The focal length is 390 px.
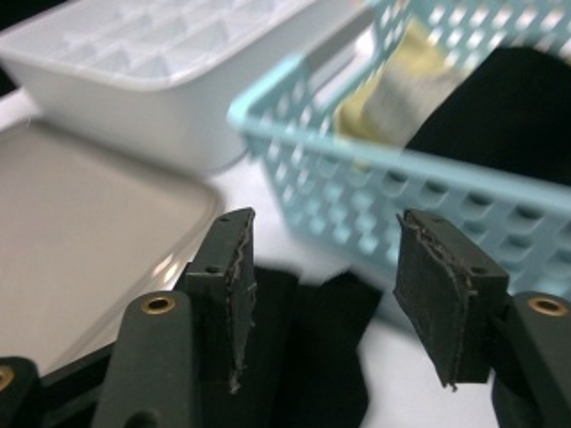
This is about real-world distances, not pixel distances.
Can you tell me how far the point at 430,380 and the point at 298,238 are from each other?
0.10 metres

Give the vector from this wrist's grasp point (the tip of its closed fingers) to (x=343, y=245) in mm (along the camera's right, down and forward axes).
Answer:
(19, 10, 89)

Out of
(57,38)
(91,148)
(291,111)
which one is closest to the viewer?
(291,111)

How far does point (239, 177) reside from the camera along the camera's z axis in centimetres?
28.1

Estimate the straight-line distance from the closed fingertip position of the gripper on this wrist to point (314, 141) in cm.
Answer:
5.5

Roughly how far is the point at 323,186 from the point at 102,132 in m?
0.25

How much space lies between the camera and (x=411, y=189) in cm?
14.3

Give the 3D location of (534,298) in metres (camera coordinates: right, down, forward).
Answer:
(0.044, 0.015, 0.067)

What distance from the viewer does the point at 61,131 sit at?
0.39m

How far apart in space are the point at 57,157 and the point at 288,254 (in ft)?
0.84

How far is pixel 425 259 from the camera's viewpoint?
0.278ft

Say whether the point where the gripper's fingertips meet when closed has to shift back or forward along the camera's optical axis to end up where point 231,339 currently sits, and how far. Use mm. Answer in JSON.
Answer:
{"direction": "back", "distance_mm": 38}

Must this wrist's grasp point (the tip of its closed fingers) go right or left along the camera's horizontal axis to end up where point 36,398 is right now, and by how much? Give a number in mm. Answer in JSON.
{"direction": "left", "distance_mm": 47}

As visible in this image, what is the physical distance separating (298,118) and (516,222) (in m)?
0.13

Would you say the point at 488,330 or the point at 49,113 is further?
the point at 49,113

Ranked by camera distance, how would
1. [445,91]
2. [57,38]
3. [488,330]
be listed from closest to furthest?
[488,330] < [445,91] < [57,38]

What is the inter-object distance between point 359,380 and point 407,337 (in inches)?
1.28

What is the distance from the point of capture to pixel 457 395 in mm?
152

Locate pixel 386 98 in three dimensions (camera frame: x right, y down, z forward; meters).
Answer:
(0.058, -0.067, 0.223)

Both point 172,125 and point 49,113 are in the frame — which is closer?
point 172,125

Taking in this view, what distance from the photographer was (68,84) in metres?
0.31

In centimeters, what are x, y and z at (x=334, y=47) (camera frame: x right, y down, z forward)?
(2.9, -9.8, 22.7)

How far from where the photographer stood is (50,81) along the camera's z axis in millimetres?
326

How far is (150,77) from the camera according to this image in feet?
1.12

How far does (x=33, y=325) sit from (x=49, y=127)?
0.26m

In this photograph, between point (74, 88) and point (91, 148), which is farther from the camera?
point (91, 148)

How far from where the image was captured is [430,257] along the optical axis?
8.2 cm
